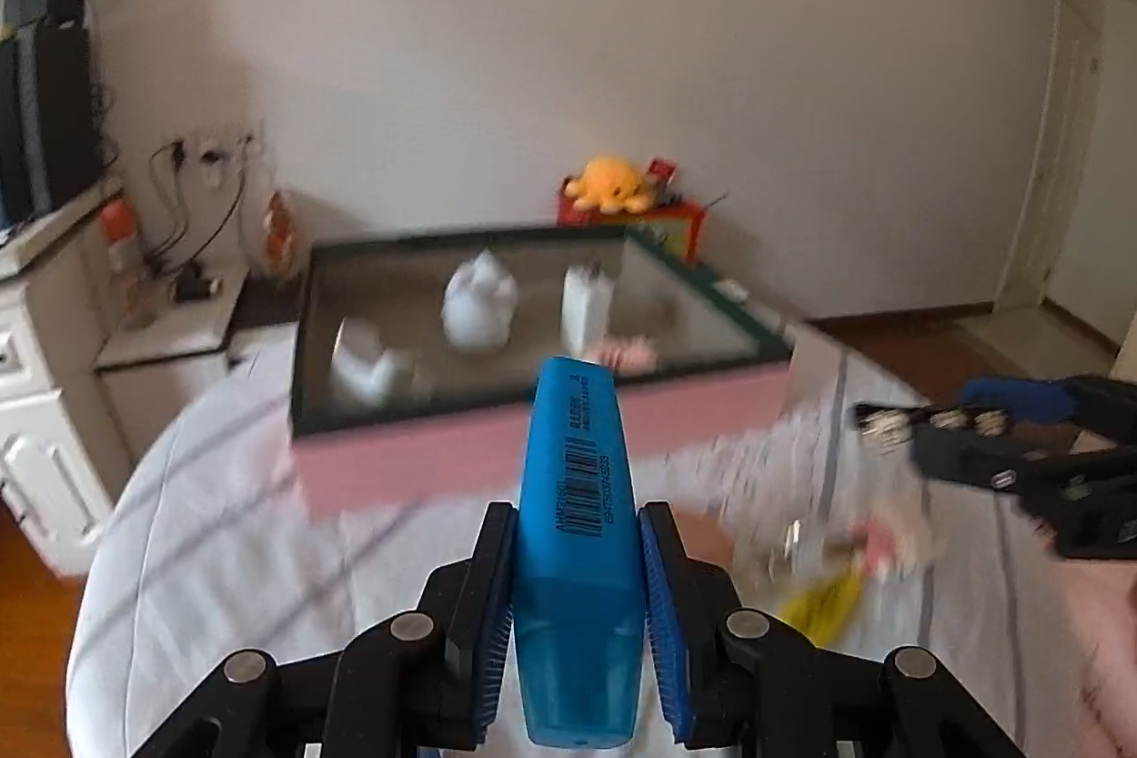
Operator: Find the real distance, not the image one, between the bed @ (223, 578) and the yellow highlighter @ (823, 601). A rough figure will do.
Robot: 27 cm
Operator: narrower than 1.3 cm, the blue highlighter @ (578, 532)? Write 1 for yes and 0 for no.
Robot: 0
Operator: Can you tell how far the pink box is from the camera? A rough figure will do.
Robot: 27 cm
